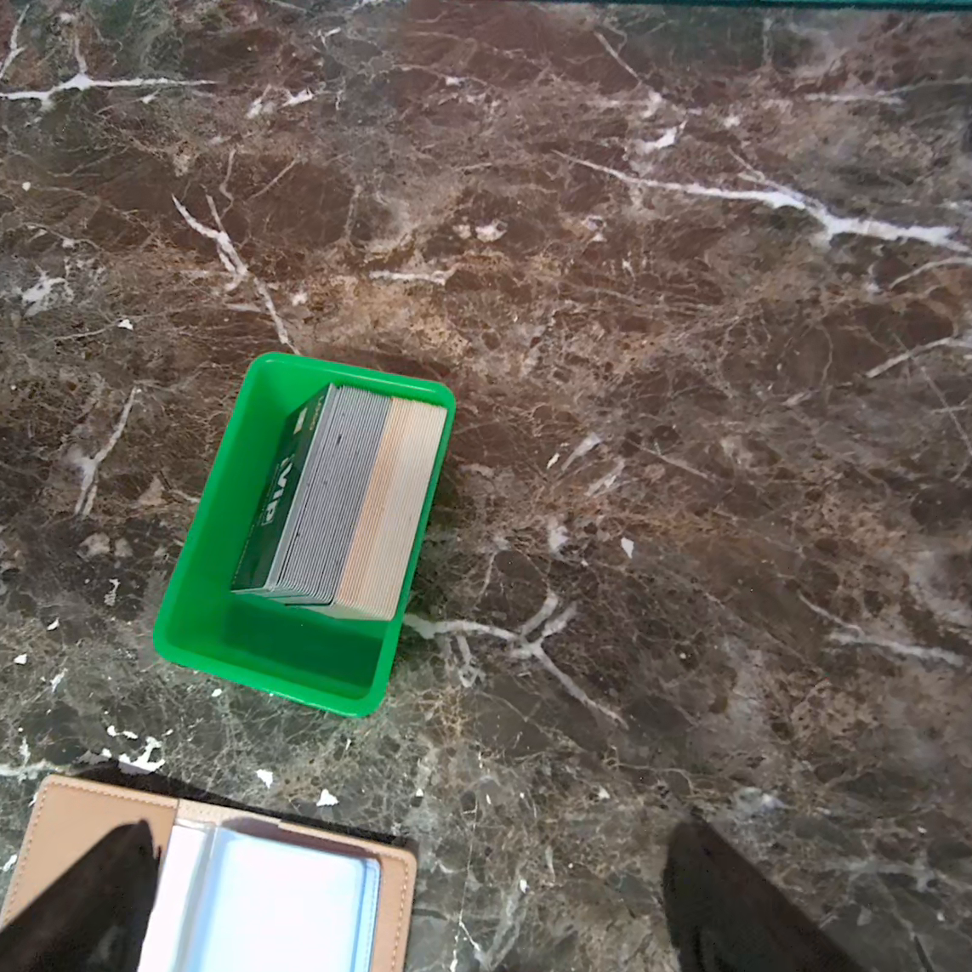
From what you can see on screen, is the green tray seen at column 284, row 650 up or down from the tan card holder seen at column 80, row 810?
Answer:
up
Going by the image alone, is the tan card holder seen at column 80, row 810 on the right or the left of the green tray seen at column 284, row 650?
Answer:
left
